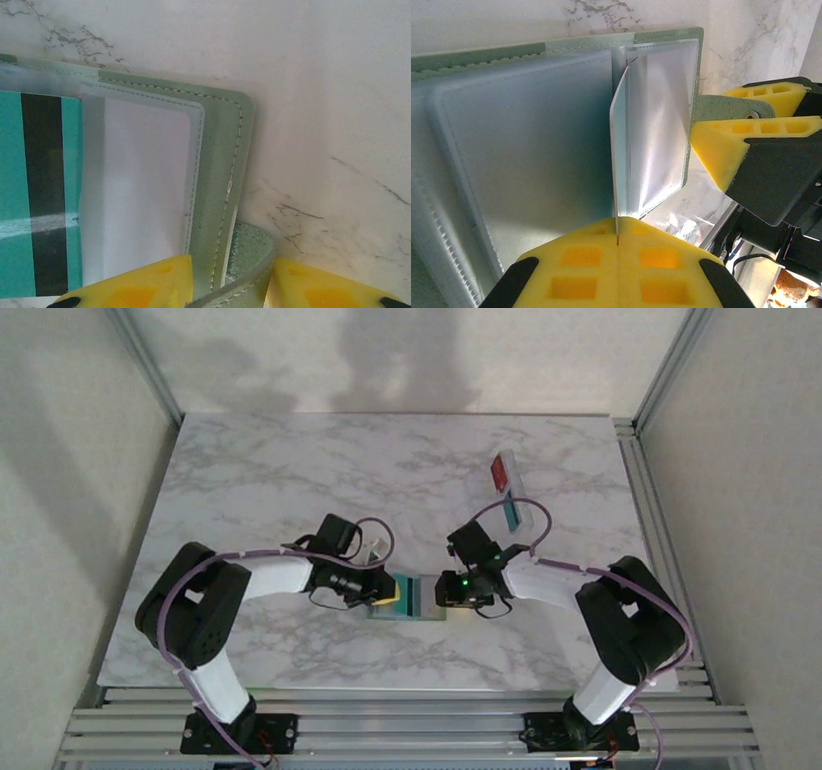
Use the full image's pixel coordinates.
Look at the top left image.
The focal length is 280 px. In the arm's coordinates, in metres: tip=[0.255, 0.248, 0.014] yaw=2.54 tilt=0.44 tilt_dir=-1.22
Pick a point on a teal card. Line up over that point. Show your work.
Teal card: pixel (36, 202)
Where the gripper would land: (230, 270)
Gap right in the image: about -0.080 m
Gap up in the image: about 0.016 m
Image right, in the arm's axes = (cos(yaw), sin(yaw)) = (cos(2.54), sin(2.54)) = (-0.824, 0.566)
Image up, in the arm's axes = (-sin(yaw), cos(yaw)) = (-0.566, -0.824)
Move = gap right * image right + gap up * image up = -0.080 * (-0.824, 0.566) + 0.016 * (-0.566, -0.824) = (0.057, -0.058) m
Goal = tip + move = (0.255, 0.248) + (0.057, -0.058) = (0.312, 0.190) m
Length of the move = sqrt(0.057^2 + (-0.058)^2) = 0.081 m
Lined up before the move (within 0.02 m)? 0.081 >= 0.02, so no
